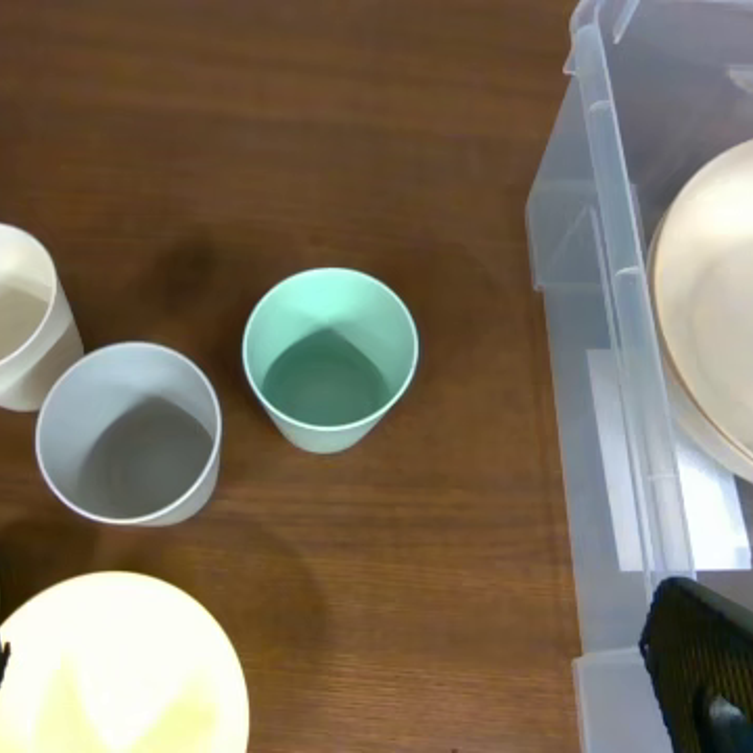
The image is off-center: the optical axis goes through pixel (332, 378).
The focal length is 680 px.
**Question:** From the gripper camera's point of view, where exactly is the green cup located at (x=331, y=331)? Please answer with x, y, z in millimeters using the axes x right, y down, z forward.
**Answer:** (0, -25, 362)

